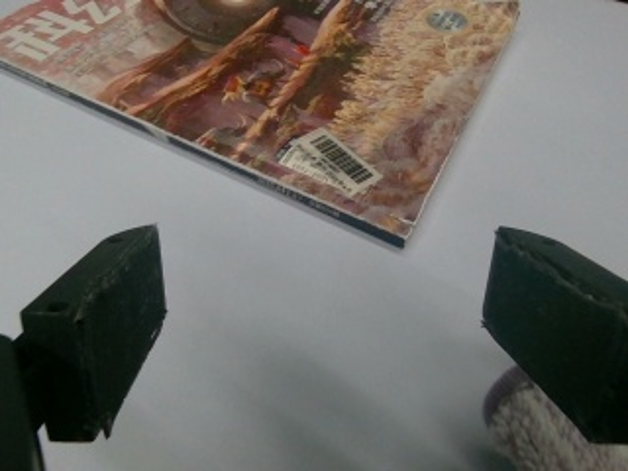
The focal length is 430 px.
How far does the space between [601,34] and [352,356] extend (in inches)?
10.56

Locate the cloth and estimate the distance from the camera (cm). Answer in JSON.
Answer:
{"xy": [523, 432], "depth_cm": 9.9}

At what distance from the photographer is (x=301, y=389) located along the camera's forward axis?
13.2 cm

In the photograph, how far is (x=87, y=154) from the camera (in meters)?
0.187

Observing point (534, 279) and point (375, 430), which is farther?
point (375, 430)

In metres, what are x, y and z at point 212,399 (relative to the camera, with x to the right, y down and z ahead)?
(-0.031, 0.050, 0.129)

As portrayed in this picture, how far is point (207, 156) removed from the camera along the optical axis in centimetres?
18.5

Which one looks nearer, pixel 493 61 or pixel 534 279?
pixel 534 279

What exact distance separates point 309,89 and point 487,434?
0.539 feet

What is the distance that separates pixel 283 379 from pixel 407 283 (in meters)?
0.057

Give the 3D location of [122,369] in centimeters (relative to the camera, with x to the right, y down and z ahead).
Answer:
(-3.5, 2.4, 7.5)

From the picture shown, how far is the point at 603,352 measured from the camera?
0.069m

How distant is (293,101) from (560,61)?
0.532ft

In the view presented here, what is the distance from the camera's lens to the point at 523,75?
0.241 meters

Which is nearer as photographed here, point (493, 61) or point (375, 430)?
point (375, 430)

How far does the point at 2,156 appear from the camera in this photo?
0.600ft

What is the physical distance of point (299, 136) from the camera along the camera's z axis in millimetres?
191

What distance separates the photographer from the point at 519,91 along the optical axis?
0.759 ft
